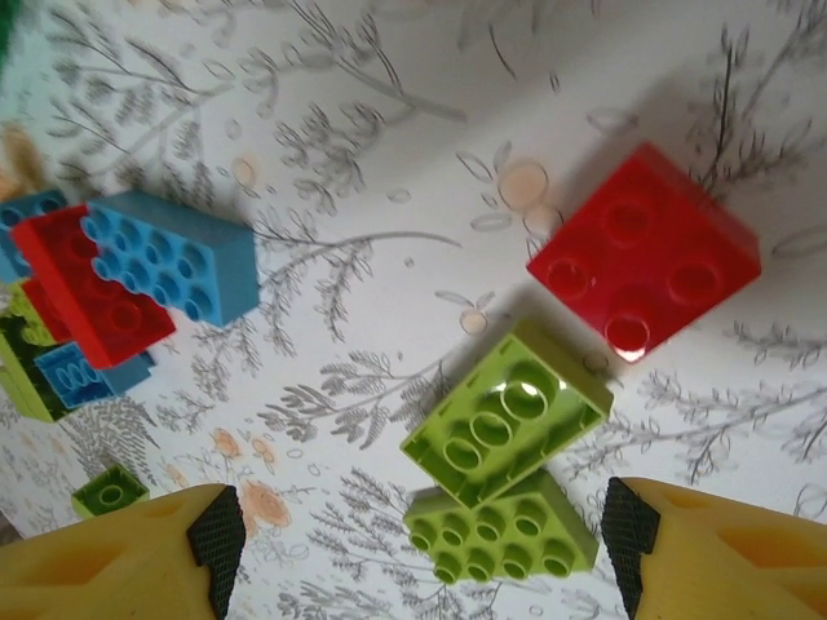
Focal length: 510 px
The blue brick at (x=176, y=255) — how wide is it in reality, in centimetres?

Around 3.6 centimetres, I'd say.

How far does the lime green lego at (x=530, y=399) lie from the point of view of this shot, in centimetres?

Estimated at 13.7 centimetres.

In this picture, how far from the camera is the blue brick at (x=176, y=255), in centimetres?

Its depth is about 16.8 centimetres.

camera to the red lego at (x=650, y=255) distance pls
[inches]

Around 3.7 inches.

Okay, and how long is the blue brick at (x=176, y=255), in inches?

I'd say 2.7 inches.

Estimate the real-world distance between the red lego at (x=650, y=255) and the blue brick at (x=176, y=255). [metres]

It comes to 0.145 metres.

